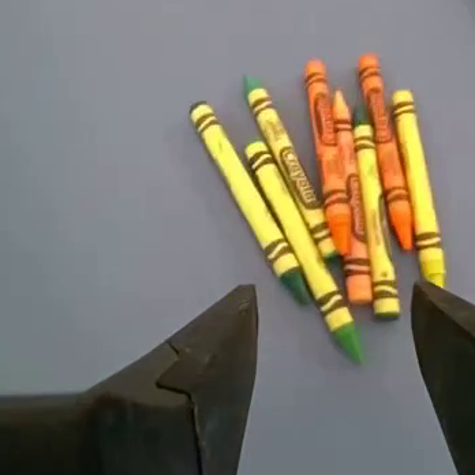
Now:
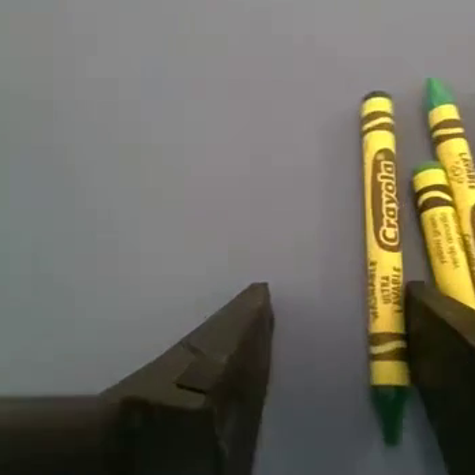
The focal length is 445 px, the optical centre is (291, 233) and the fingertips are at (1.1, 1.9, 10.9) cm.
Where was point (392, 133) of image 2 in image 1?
[220, 125]
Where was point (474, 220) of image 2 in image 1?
[282, 159]
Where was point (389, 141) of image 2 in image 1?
[219, 131]
